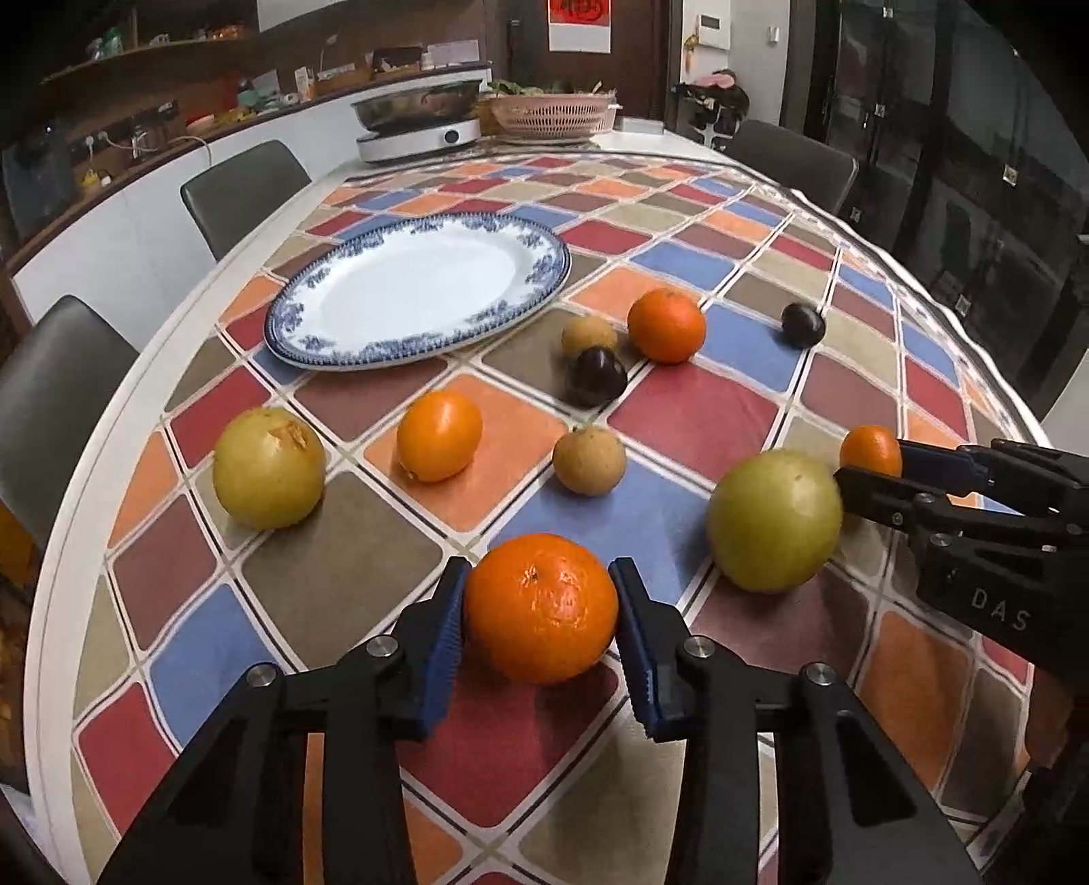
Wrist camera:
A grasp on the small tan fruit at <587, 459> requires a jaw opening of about 0.026 meters.
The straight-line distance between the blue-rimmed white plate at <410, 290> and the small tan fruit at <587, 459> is 0.191 meters.
